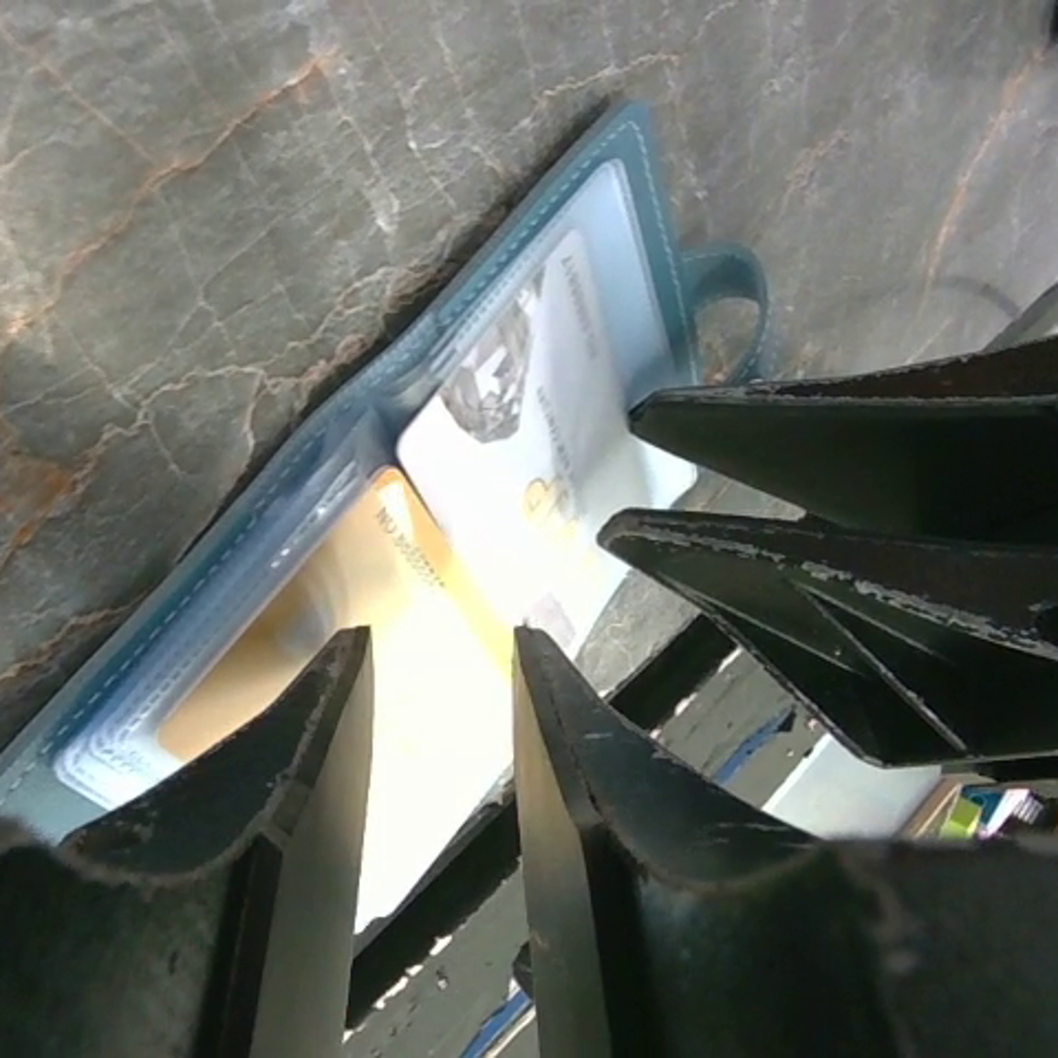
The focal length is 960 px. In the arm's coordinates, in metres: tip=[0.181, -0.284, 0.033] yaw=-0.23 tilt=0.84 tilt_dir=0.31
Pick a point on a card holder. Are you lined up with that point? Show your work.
Card holder: at (65, 772)
Spot straight below the gripper: (363, 604)
Error right in the picture ~ -0.051 m
Error up in the picture ~ -0.009 m
Picture right, in the arm's axes = (cos(yaw), sin(yaw)) = (cos(-0.23), sin(-0.23)) = (0.974, -0.228)
Picture up, in the arm's axes = (-sin(yaw), cos(yaw)) = (0.228, 0.974)
Move = error right * picture right + error up * picture up = -0.051 * (0.974, -0.228) + (-0.009) * (0.228, 0.974) = (-0.052, 0.003) m
Goal = tip + move = (0.181, -0.284) + (-0.052, 0.003) = (0.129, -0.281) m
Length of the move = sqrt((-0.052)**2 + 0.003**2) = 0.052 m
Lined up (within 0.02 m)? 0.052 >= 0.02, so no
